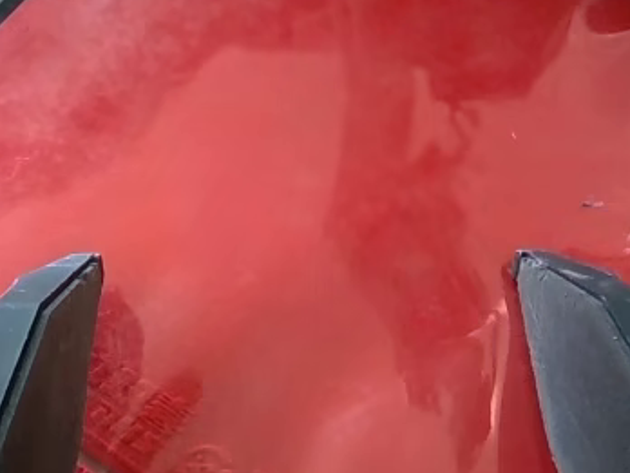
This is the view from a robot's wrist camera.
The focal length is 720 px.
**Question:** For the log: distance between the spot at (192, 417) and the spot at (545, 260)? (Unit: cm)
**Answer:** About 6.4 cm.

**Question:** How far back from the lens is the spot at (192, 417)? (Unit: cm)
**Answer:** About 12.1 cm.

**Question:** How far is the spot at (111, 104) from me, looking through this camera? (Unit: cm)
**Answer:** About 14.5 cm.

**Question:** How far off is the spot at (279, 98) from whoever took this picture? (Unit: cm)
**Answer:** About 14.8 cm.

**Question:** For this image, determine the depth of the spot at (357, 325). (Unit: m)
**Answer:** About 0.131 m.

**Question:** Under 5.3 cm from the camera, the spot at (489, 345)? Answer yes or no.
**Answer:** No.

